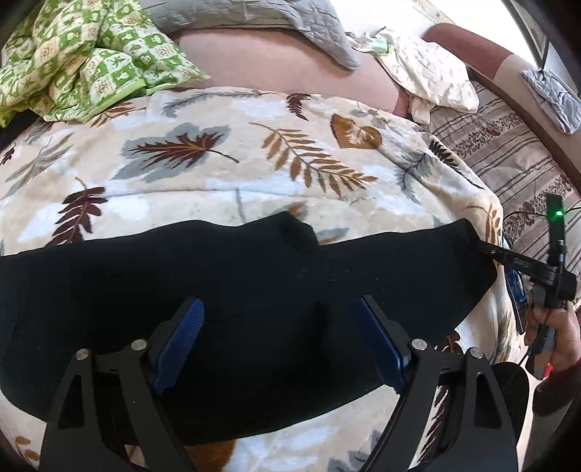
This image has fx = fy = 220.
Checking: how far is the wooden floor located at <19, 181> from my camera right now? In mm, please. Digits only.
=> Can't see any wooden floor
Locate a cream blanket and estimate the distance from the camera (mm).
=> <217, 174>, 222 mm
